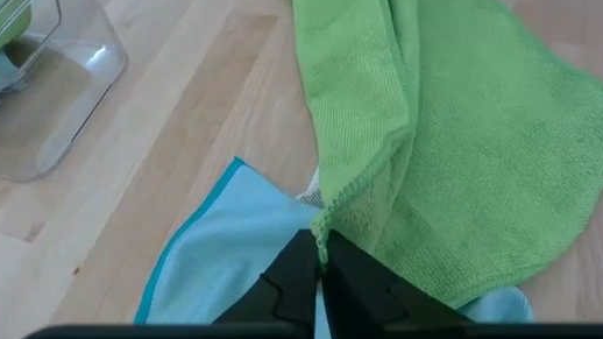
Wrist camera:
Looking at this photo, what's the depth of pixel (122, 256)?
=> That's 239 millimetres.
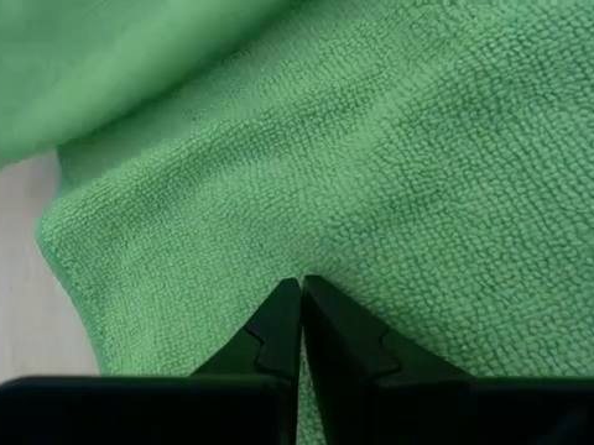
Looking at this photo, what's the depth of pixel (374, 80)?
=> That's 108 millimetres.
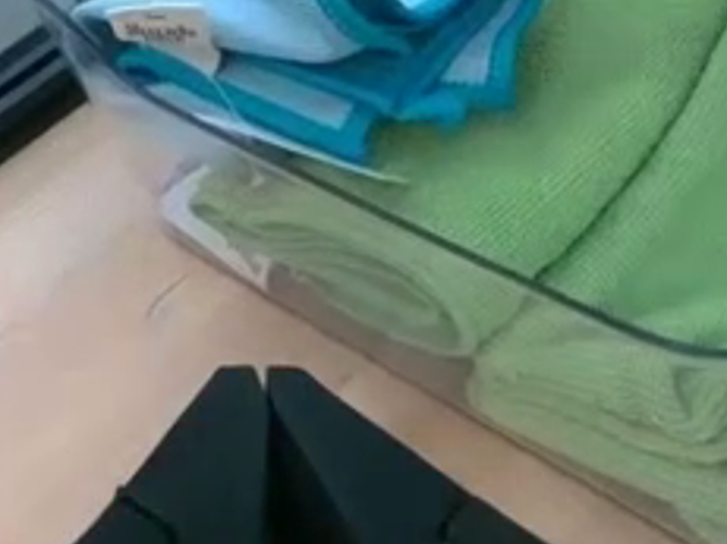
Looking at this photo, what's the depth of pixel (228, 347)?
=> That's 305 millimetres.
